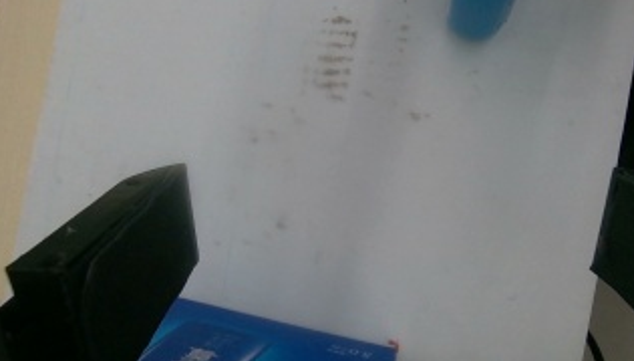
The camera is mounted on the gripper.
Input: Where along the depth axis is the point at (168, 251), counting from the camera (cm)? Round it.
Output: 9 centimetres or so.
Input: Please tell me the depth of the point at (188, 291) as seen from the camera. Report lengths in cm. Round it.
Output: 39 centimetres or so.
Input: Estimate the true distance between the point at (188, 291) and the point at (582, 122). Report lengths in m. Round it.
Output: About 0.36 metres.
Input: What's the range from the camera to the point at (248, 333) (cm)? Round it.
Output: The camera is 34 centimetres from the point at (248, 333).
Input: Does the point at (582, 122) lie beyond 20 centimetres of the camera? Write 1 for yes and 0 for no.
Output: 1
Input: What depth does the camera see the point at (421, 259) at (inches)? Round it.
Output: It's about 14 inches away.
